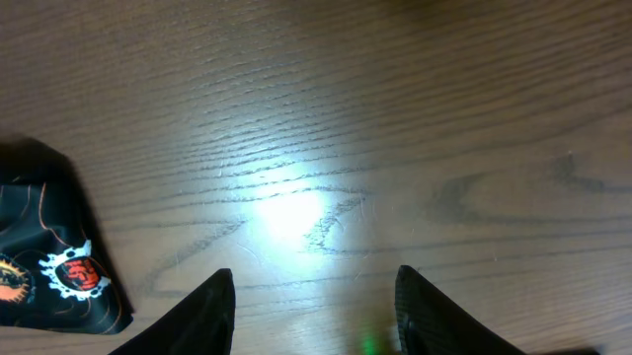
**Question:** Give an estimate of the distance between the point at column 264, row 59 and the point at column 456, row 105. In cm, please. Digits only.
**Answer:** 11.4

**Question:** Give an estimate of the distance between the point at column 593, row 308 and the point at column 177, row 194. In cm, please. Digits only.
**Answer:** 33.9

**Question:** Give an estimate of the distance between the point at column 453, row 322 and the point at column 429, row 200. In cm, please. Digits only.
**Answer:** 16.0

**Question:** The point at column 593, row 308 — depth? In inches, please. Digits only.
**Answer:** 10.3

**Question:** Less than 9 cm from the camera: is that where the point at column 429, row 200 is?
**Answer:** no

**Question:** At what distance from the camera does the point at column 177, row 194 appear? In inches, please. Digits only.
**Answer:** 8.4

